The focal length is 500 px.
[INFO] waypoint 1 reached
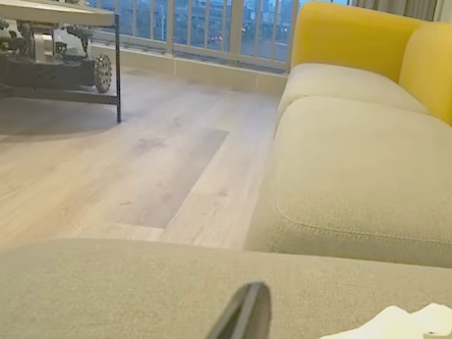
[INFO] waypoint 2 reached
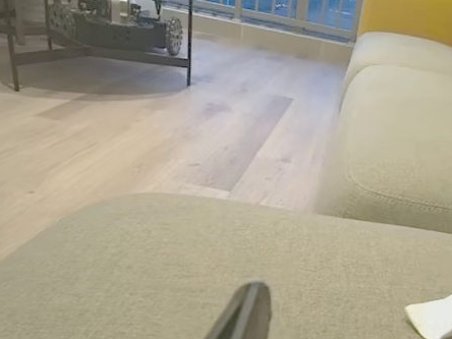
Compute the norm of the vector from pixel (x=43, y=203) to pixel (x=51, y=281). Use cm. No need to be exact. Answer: 97 centimeters
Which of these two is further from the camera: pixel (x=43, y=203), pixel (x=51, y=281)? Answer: pixel (x=43, y=203)
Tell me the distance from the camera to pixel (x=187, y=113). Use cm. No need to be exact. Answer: 210 centimeters
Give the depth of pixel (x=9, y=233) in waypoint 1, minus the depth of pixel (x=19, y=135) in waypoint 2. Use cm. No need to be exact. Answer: -34 centimeters
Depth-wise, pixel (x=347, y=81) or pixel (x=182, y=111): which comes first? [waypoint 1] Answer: pixel (x=347, y=81)
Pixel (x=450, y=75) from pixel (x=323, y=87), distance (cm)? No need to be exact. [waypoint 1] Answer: 48 centimeters
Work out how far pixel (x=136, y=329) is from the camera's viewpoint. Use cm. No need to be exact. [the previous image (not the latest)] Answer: 37 centimeters
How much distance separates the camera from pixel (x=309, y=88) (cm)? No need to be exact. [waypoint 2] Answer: 278 centimeters
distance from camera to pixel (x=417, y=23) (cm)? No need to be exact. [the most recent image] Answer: 273 centimeters
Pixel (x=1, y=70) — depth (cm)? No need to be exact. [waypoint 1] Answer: 284 centimeters
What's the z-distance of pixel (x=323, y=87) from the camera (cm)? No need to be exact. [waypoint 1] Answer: 194 centimeters
